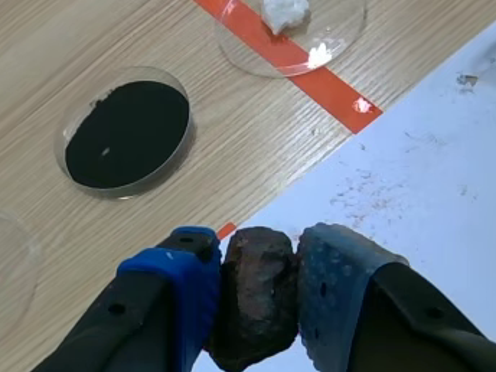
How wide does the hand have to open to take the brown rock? 20 millimeters
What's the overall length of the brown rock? 37 millimeters
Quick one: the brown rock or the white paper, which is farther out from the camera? the white paper
